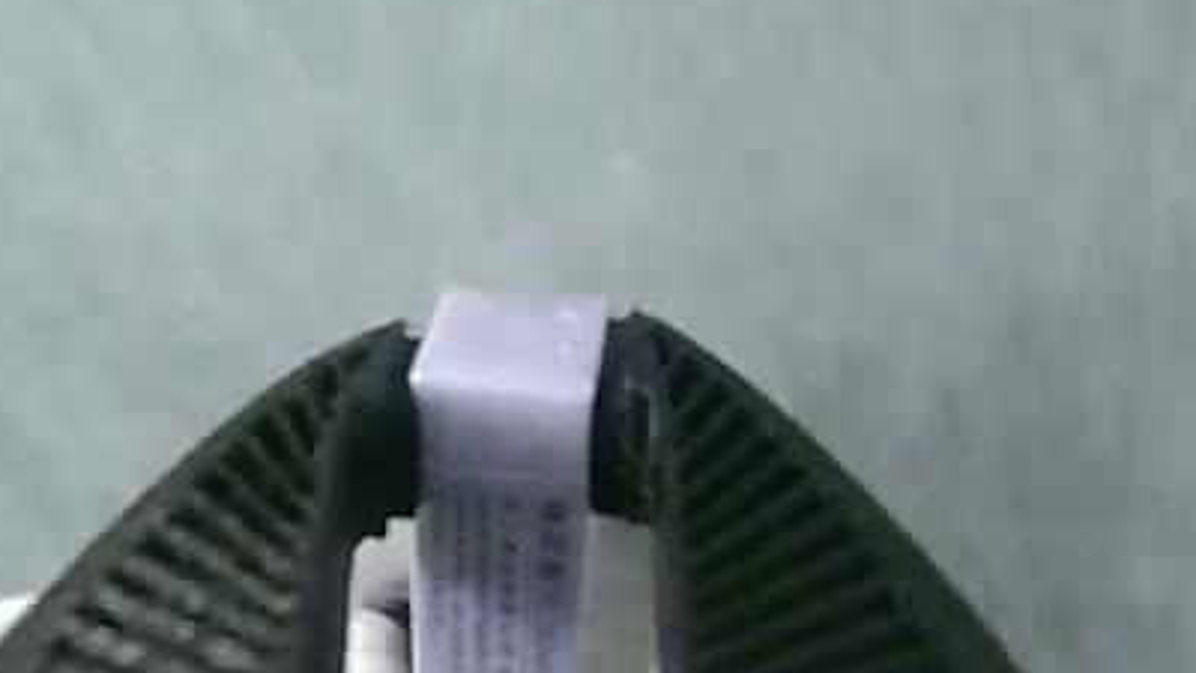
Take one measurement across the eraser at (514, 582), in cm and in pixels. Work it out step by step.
Real size ≈ 1.7 cm
Edge pixels: (415, 575), (582, 587)
Size in the image = √((582 - 415)² + (587 - 575)²) = 167 px
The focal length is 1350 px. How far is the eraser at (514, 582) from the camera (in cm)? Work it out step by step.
Distance from the camera = focal length × real size / size in the image = 1350 × 1.7 / 167 = 13.7 cm
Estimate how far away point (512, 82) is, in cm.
42.5
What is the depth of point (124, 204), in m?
0.465
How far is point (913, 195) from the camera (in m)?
0.364
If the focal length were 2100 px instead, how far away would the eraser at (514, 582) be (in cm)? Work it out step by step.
Distance from the camera = focal length × real size / size in the image = 2100 × 1.7 / 167 = 21.4 cm
